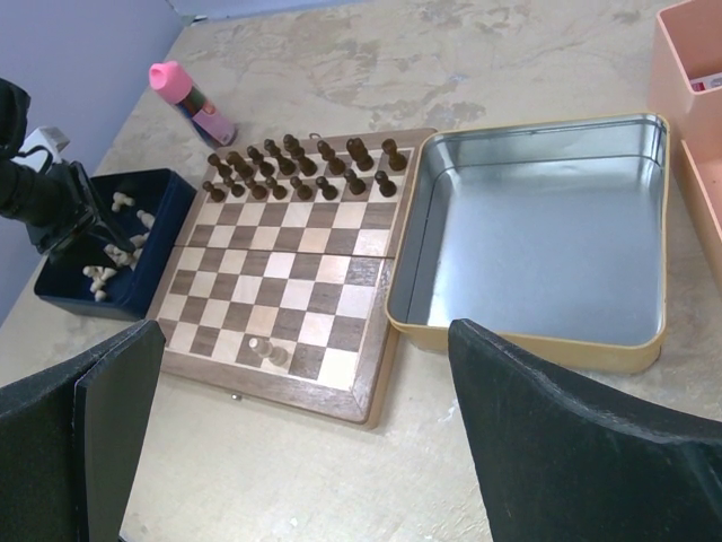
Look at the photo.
distance left right from fingers to the metal tin at [530, 254], in centimeters? Answer in JSON. Count right as positive.

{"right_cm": 18.2}

Along the viewing direction, how far away is the board at [278, 271], in centimeters? Answer in JSON.

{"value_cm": 48.6}

How far across, left or right, is the board at [278, 271] from the jaws, in centimeters? Answer in JSON. Count right as positive.

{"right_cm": -2.9}

After going 8 cm forward, am I still short of the metal tin at [530, 254]? Answer in JSON.

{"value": true}

